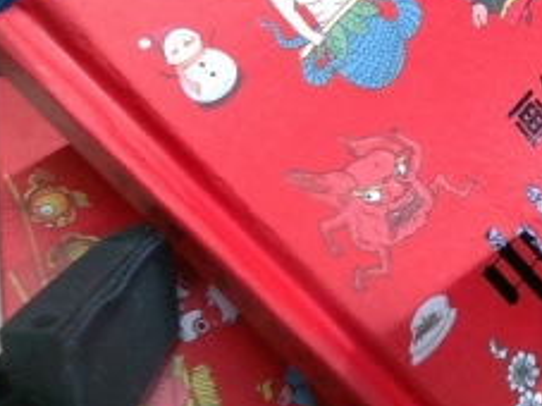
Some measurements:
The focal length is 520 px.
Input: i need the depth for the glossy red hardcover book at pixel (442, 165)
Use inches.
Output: 3.3 in
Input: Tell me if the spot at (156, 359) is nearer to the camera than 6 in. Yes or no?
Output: yes
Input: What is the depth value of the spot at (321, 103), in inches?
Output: 3.2 in
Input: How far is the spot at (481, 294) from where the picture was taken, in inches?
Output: 3.2 in
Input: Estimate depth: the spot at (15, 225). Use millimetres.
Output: 107 mm
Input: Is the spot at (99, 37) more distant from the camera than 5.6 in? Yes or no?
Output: no
